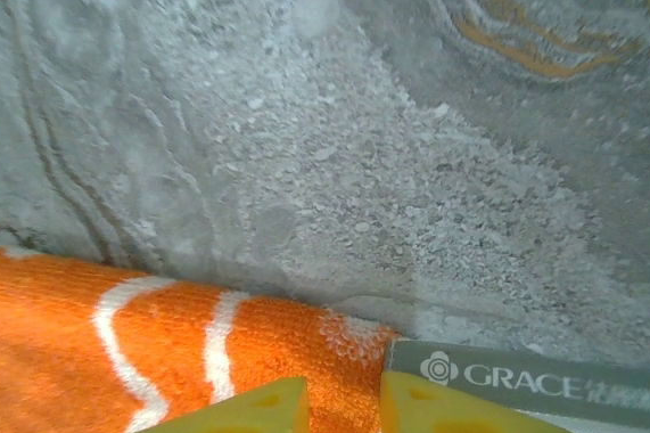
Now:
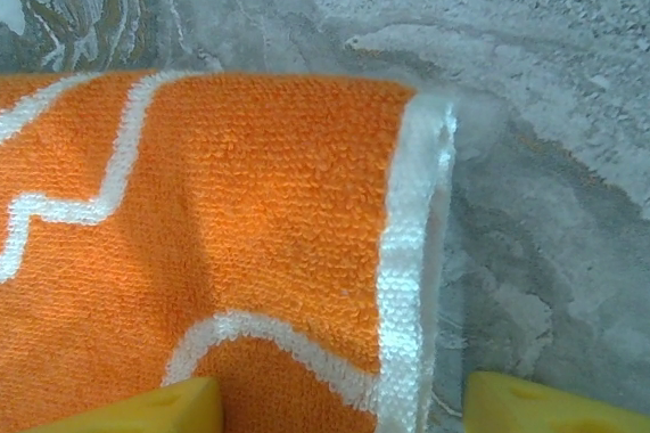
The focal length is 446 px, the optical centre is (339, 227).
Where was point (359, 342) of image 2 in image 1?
out of view
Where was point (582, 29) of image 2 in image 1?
[514, 304]
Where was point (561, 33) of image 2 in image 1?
[498, 308]
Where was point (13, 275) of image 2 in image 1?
out of view
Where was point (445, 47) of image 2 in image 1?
[402, 316]
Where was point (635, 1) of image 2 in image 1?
[554, 284]
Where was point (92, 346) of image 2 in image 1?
out of view
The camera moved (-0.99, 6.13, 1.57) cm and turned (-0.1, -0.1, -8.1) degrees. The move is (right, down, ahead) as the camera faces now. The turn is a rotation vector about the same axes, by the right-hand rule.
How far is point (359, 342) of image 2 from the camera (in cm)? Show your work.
In image 1: out of view, so can't triangulate
Depth by eye ≈ 8.0 cm
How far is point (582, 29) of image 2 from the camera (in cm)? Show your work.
In image 1: (514, 304)
Lens distortion: small
Corrected for the turn = (514, 304) rotated by (0.1, 0.1, 8.1) degrees = (502, 327)
Disparity in y = 327 - 29 = 298 px
Pixels from centre = 327 - 227 = 100 px
Depth = (focal length * move down - pixels from centre * move ahead) / disparity = (446 * 6.13 - 100 * 1.57) / 298 = (2733.98 - 157) / 298 = 2576.98 / 298 = 8.6 cm
